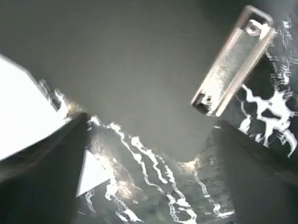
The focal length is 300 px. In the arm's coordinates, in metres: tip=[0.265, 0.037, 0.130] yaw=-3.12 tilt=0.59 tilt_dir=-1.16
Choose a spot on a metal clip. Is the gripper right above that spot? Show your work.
Metal clip: pixel (233, 59)
Spot straight below the gripper: (189, 66)
Offset right in the image ≈ 0.037 m
Offset up in the image ≈ 0.008 m
Image right, in the arm's axes = (cos(yaw), sin(yaw)) = (cos(-3.12), sin(-3.12)) = (-1.000, -0.022)
Image up, in the arm's axes = (-sin(yaw), cos(yaw)) = (0.022, -1.000)
Move = offset right × image right + offset up × image up = 0.037 × (-1.000, -0.022) + 0.008 × (0.022, -1.000) = (-0.037, -0.009) m
Goal = tip + move = (0.265, 0.037) + (-0.037, -0.009) = (0.228, 0.028) m
Length of the move = √((-0.037)² + (-0.009)²) = 0.038 m
Lined up (within 0.02 m)? 0.038 ≥ 0.02, so no
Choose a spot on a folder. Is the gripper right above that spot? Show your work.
Folder: pixel (99, 16)
Spot straight below the gripper: (189, 66)
Offset right in the image ≈ -0.080 m
Offset up in the image ≈ 0.042 m
Image right, in the arm's axes = (cos(yaw), sin(yaw)) = (cos(-3.12), sin(-3.12)) = (-1.000, -0.022)
Image up, in the arm's axes = (-sin(yaw), cos(yaw)) = (0.022, -1.000)
Move = offset right × image right + offset up × image up = -0.080 × (-1.000, -0.022) + 0.042 × (0.022, -1.000) = (0.081, -0.040) m
Goal = tip + move = (0.265, 0.037) + (0.081, -0.040) = (0.346, -0.003) m
Length of the move = √(0.081² + (-0.040)²) = 0.090 m
Lined up (within 0.02 m)? 0.090 ≥ 0.02, so no
